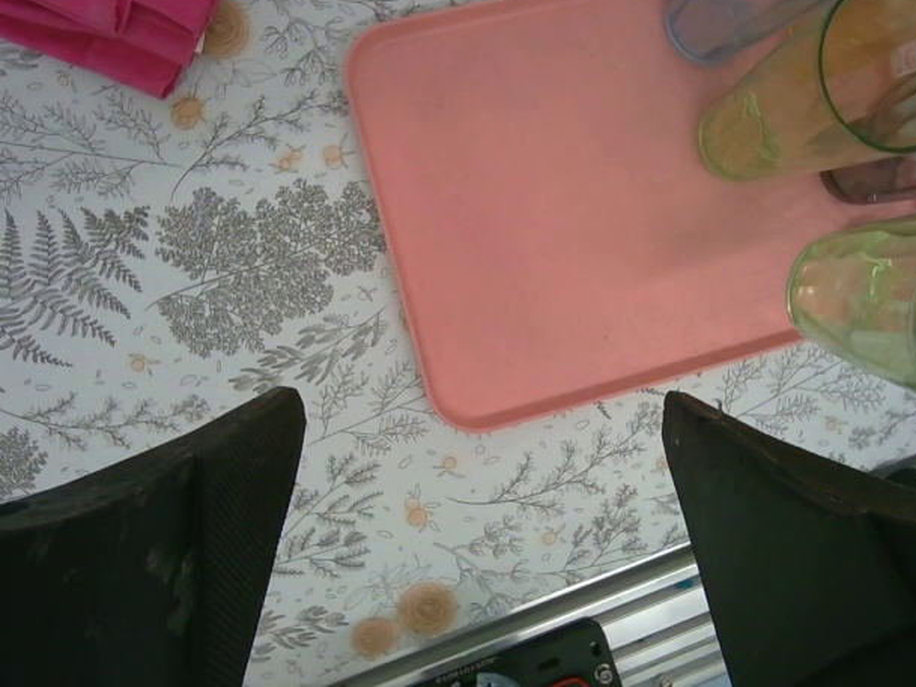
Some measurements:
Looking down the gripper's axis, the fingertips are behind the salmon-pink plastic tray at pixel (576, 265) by 20.8cm.
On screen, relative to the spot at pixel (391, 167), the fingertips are lower.
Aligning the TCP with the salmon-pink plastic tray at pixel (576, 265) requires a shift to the right.
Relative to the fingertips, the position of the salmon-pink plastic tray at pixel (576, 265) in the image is higher.
